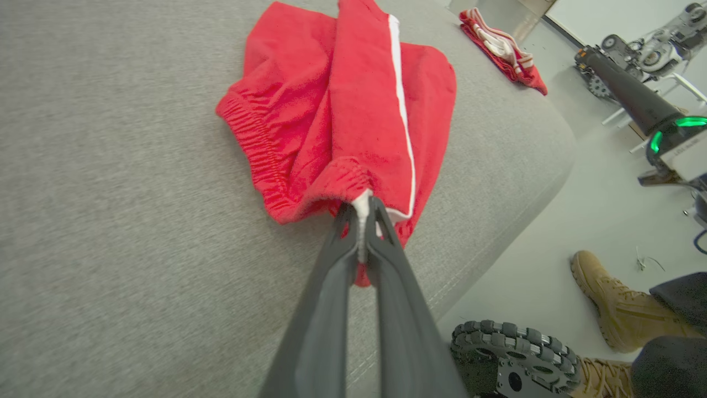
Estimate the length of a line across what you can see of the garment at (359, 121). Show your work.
True size ≈ 16.3 cm
Opposite edges: (233, 85), (446, 146)
Apparent size = sqrt((446 - 233)^2 + (146 - 85)^2) = 222 px
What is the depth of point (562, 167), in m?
0.398
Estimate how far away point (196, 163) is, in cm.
16.1
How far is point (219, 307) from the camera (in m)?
0.135
